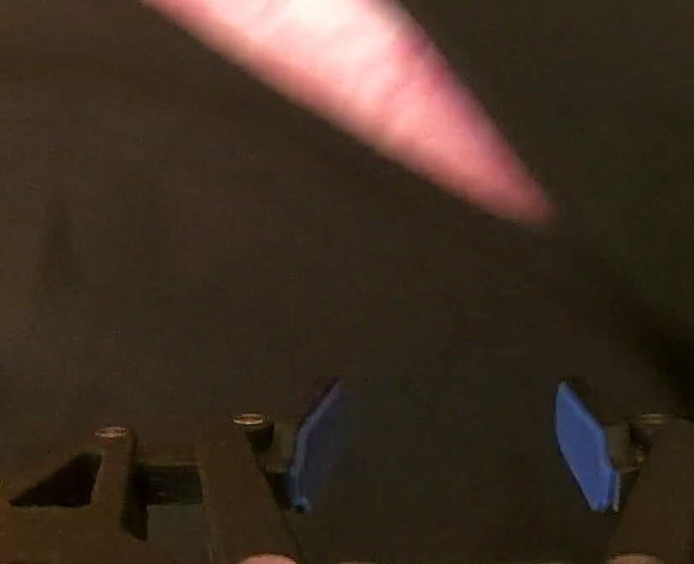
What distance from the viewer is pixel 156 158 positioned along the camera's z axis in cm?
26.7

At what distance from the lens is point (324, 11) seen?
0.966 ft

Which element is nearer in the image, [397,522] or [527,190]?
[397,522]

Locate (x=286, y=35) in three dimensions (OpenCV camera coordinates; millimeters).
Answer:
(-33, -120, 292)

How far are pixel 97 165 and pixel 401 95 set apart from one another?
0.143m

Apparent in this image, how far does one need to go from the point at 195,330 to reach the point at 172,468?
0.147 metres

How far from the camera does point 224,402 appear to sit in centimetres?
22.8

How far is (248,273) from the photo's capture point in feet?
0.796

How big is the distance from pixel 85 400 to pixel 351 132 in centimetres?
15.8

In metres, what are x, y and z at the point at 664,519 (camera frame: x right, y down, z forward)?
(0.038, 0.031, 0.067)

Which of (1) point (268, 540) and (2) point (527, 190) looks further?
(2) point (527, 190)

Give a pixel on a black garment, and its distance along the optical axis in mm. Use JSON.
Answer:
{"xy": [550, 39], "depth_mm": 254}

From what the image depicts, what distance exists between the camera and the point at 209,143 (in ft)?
0.870

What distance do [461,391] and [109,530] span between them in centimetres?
16.0

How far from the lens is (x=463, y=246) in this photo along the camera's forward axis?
0.231 metres

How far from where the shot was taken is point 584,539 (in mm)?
193

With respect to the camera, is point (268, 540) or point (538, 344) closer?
point (268, 540)

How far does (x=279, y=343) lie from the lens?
0.760ft

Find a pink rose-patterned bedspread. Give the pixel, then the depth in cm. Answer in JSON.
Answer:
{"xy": [311, 4], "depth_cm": 29.8}
